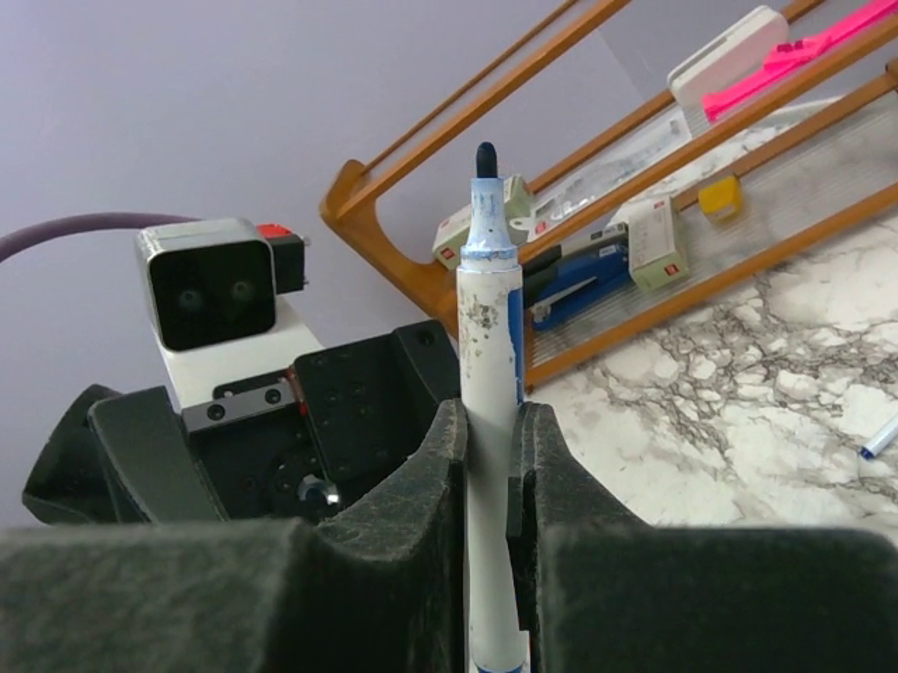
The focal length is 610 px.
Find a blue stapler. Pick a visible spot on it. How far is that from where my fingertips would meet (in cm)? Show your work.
Where the fingertips would meet: pixel (501, 416), depth ≈ 14.9 cm
Blue stapler: pixel (584, 276), depth ≈ 70.6 cm
Ahead = object depth − fingertip depth = 70.6 − 14.9 = 55.7 cm
Right of the fingertips ≈ 7.1 cm
Down from the fingertips ≈ -9.2 cm
Straight-line distance = √(ahead² + right² + down²) = √(55.7² + 7.1² + (-9.2)²) = 56.9 cm
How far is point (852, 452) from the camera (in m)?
0.420
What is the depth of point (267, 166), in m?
0.642
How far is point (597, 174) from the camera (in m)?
0.577
